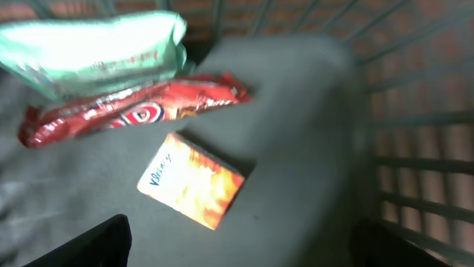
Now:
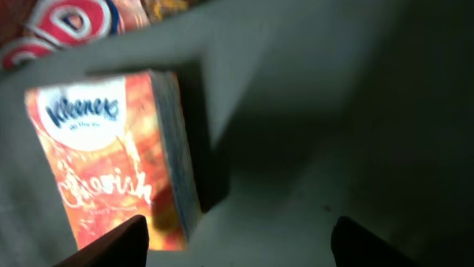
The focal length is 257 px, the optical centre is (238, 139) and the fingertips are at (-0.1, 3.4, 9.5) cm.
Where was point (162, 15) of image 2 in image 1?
[183, 117]
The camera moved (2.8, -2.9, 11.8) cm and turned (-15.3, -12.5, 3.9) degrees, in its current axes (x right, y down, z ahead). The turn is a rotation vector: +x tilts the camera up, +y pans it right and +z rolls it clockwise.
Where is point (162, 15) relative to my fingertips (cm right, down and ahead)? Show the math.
Match in image 1: (183, 117)
Lens distortion: small
Corrected for the turn = (183, 117) rotated by (15.3, 12.5, -3.9) degrees = (235, 48)
Shift in x = 235 − 162 = 73 px
Pixels from centre = 235 − 238 = -3 px
Depth = (focal length × move right − pixels from centre × move ahead) ÷ shift = (257 × 2.8 − (-3) × 11.8) ÷ 73 = (719.6 − (-35.4)) ÷ 73 = 755 ÷ 73 = 10.3 cm
Right of the camera = (x − centre x) × depth ÷ focal length = (162 − 238) × 10.3 ÷ 257 = -3.0 cm
Down from the camera = (y − centre y) × depth ÷ focal length = (15 − 139) × 10.3 ÷ 257 = -5.0 cm
From the fingertips = (right, down, depth) − fingertips = (-3.0, -5.0, 10.3) − (-0.1, 3.4, 9.5) = (-2.9, -8.4, 0.8) cm
Between the fingers? no
